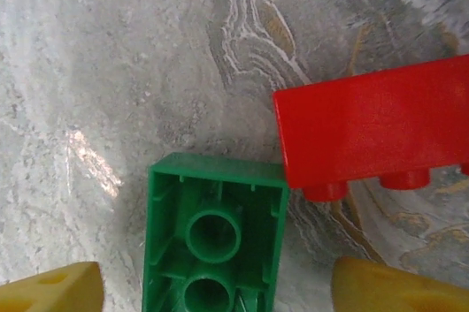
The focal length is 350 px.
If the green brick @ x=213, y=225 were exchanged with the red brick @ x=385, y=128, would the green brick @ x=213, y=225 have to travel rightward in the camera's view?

Yes

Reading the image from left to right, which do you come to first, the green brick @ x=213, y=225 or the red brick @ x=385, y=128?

The green brick

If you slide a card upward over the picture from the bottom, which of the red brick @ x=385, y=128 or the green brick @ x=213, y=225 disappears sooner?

The green brick

